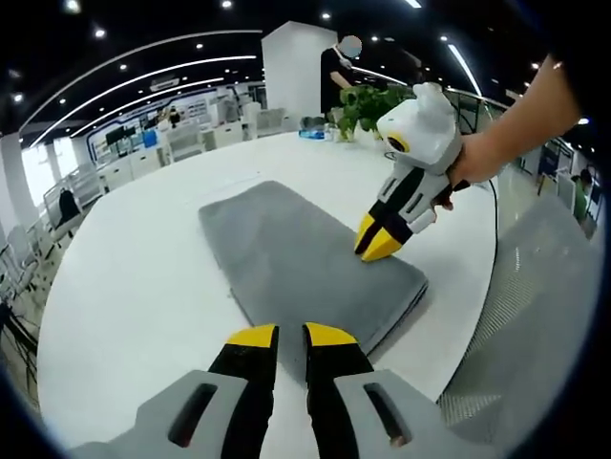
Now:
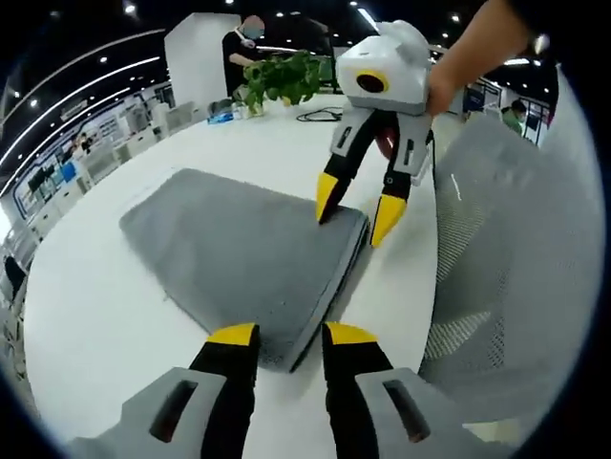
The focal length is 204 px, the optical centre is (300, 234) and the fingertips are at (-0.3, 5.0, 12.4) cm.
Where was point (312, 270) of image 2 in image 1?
[371, 307]
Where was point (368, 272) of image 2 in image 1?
[418, 323]
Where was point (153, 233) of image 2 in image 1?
[231, 234]
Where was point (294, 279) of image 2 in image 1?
[352, 311]
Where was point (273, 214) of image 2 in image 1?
[343, 248]
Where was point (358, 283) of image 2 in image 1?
[408, 330]
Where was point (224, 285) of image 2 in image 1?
[290, 304]
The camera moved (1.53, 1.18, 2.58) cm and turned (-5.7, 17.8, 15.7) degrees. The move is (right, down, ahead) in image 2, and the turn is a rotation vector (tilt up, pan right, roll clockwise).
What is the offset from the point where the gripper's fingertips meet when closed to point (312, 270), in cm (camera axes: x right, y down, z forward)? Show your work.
In image 1: (371, 307)
Lens distortion: small
With the camera's turn undone = (371, 307) rotated by (5.7, -17.8, -15.7) degrees = (317, 269)
Disparity in x = 317 - 312 = 5 px, too small to triangulate
Estimated depth ≈ 17.7 cm
Right of the camera = (x - centre x) * depth / focal length = (312 - 300) * 17.7 / 204 = 1.0 cm
Down from the camera = (y - centre y) * depth / focal length = (270 - 234) * 17.7 / 204 = 3.1 cm
From the fingertips = (right, down, depth) - fingertips = (1.0, 3.1, 17.7) - (-0.3, 5.0, 12.4) = (1.3, -1.9, 5.3) cm
Between the fingers? no
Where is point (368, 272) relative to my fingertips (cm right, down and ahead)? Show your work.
In image 1: (418, 323)
Lens distortion: too large to triangulate
Estimated depth ≈ 18.2 cm
Right of the camera ≈ 6.4 cm
Down from the camera ≈ 3.5 cm
From the fingertips = (right, down, depth) - fingertips = (6.4, 3.5, 18.2) - (-0.3, 5.0, 12.4) = (6.7, -1.5, 5.8) cm
Between the fingers? no
